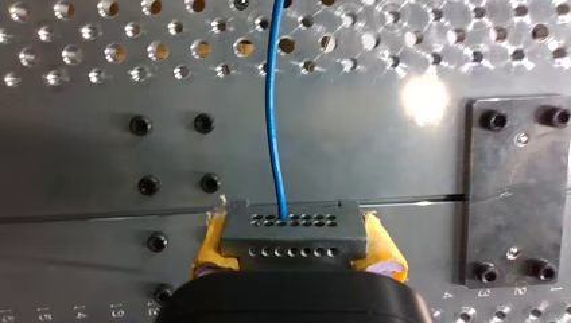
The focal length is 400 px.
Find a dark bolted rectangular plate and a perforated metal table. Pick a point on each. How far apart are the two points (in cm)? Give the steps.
Dark bolted rectangular plate: at (515, 187), depth ~ 20.5 cm
Perforated metal table: at (81, 152), depth ~ 20.1 cm
Gap in the image plane ~ 21.7 cm
Depth gap = 20.5 - 20.1 = 0.4 cm
Total distance = sqrt(gap in the image plane**2 + depth gap**2) = sqrt(21.7**2 + 0.4**2) = 21.7 cm
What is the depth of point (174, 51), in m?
0.19
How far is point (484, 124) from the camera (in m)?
0.20
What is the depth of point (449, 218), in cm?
21.2
